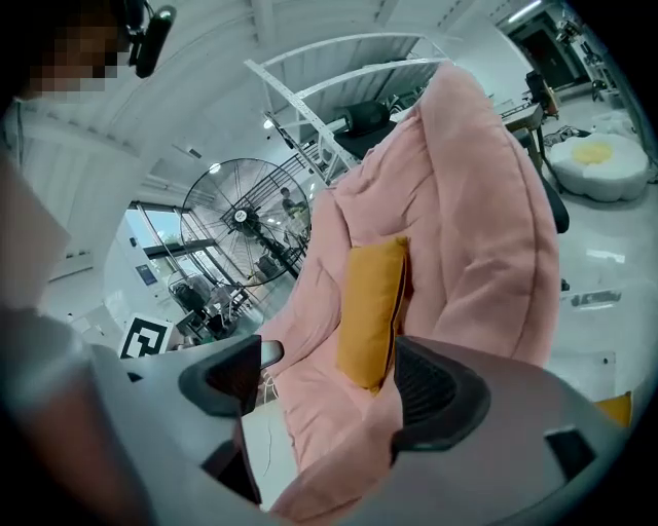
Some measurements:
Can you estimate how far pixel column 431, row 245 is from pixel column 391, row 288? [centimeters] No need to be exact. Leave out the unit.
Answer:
12
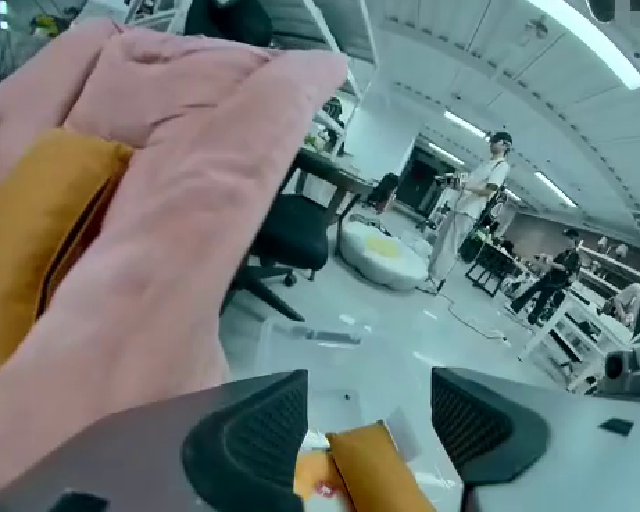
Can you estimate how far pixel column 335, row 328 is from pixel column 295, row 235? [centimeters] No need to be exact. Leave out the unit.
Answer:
31
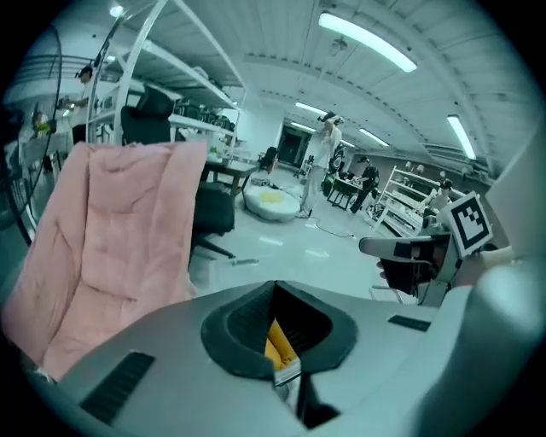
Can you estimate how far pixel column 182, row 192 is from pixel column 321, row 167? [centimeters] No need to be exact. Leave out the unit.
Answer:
192
